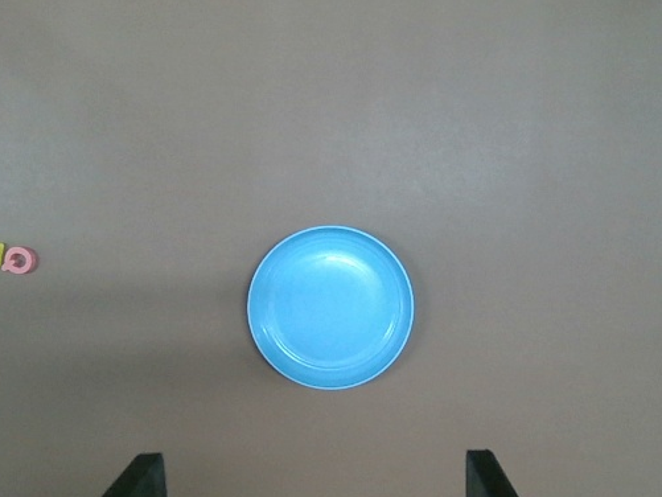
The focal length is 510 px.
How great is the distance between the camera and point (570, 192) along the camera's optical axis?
0.616 m

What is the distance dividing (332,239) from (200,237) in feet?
0.525

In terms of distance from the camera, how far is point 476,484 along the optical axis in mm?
132

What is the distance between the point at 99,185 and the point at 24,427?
0.320m

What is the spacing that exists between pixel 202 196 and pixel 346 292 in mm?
208

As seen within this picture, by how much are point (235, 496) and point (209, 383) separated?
0.152 m

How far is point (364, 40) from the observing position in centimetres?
60.7

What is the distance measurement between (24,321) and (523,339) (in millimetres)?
620

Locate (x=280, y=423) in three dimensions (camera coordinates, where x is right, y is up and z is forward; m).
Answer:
(-0.063, -0.222, 0.639)

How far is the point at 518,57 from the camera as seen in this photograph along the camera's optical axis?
60.6 centimetres

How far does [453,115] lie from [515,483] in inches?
18.66

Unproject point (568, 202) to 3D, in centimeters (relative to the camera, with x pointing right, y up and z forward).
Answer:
(29.2, 5.6, 61.7)

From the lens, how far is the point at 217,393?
63.7 centimetres

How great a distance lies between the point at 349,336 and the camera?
0.625 metres

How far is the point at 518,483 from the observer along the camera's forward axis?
0.640 meters

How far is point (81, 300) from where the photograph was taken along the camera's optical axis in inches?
24.88

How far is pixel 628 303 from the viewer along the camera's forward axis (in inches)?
24.55

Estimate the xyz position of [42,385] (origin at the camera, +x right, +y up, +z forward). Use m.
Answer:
(-0.359, -0.171, 0.639)
